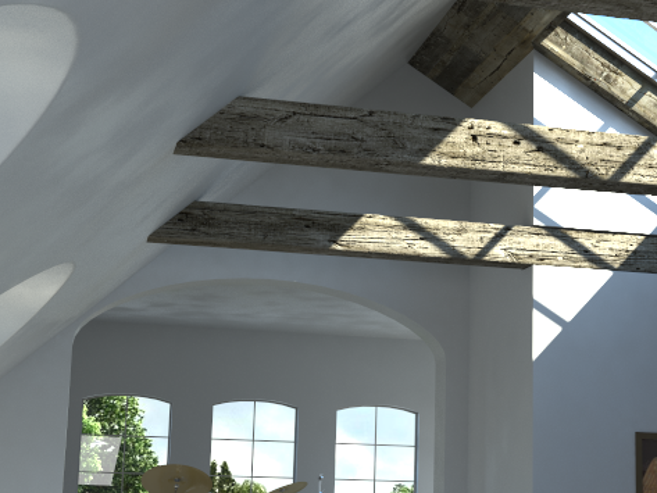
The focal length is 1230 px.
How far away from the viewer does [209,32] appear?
399 centimetres

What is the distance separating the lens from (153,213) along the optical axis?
6.52 meters

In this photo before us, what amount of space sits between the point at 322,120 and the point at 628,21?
2.97 meters

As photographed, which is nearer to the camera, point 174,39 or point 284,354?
point 174,39

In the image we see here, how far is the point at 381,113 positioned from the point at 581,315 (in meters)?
2.70

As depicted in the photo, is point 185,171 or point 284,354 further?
point 284,354

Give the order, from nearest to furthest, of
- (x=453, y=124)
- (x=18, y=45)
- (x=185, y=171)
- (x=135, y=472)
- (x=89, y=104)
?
(x=18, y=45)
(x=89, y=104)
(x=453, y=124)
(x=185, y=171)
(x=135, y=472)

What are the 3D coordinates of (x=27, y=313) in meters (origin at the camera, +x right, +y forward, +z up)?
(-1.61, 6.65, -0.36)

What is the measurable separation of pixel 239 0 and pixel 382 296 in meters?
4.93

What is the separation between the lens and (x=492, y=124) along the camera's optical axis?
18.2 ft

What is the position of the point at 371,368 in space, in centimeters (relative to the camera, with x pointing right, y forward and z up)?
(49, 1386, -138)

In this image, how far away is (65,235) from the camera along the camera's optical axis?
5281 millimetres

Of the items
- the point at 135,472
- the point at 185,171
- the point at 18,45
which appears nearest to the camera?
the point at 18,45

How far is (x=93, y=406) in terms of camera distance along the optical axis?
1327cm

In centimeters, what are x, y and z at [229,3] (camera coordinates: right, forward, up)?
(-30, 386, 75)

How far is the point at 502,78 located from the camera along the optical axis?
843 cm

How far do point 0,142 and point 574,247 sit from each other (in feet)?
15.8

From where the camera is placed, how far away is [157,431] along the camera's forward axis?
13.4m

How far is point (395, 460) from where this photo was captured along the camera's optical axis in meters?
13.8

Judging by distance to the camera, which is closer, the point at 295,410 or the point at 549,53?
the point at 549,53

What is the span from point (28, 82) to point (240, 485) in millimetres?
10539

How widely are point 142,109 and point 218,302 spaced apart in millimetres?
7569

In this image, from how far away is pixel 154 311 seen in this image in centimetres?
1249
